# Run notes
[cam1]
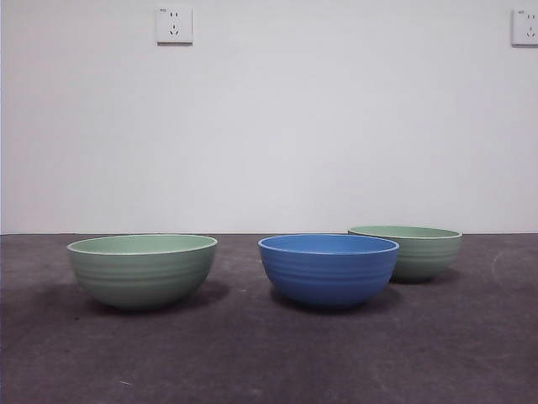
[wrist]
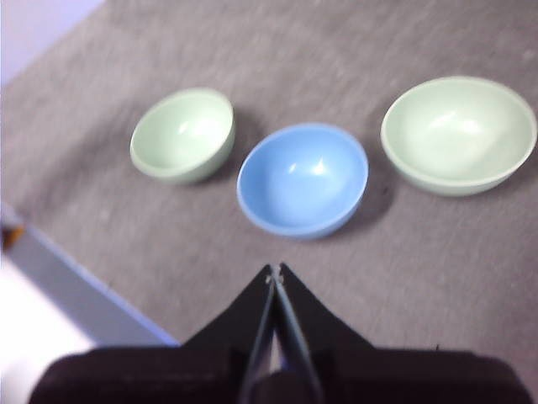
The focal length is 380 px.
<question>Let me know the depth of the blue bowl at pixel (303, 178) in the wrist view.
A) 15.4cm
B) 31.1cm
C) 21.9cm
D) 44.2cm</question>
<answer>D</answer>
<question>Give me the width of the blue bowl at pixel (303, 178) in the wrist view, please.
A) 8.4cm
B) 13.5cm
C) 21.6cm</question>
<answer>B</answer>
